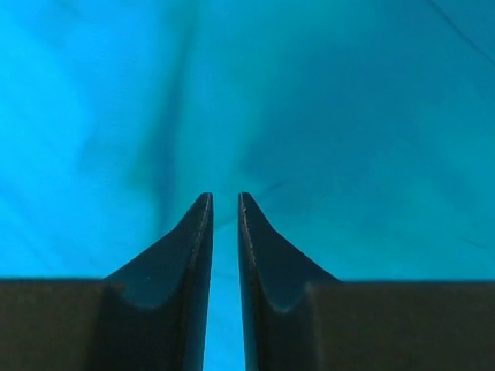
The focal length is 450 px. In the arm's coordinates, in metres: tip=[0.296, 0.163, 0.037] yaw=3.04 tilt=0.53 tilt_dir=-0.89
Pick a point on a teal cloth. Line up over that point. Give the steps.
Teal cloth: pixel (351, 43)
Going straight down, the gripper lands at: (249, 166)
Error right in the picture ≈ 0.031 m
Error up in the picture ≈ 0.050 m
Picture right, in the arm's axes = (cos(yaw), sin(yaw)) = (cos(3.04), sin(3.04)) = (-0.995, 0.101)
Picture up, in the arm's axes = (-sin(yaw), cos(yaw)) = (-0.101, -0.995)
Move = error right × picture right + error up × picture up = 0.031 × (-0.995, 0.101) + 0.050 × (-0.101, -0.995) = (-0.036, -0.047) m
Target = tip + move = (0.296, 0.163) + (-0.036, -0.047) = (0.260, 0.116) m
Distance to move = √((-0.036)² + (-0.047)²) = 0.059 m
Lined up already (within 0.02 m)? 0.059 ≥ 0.02, so no
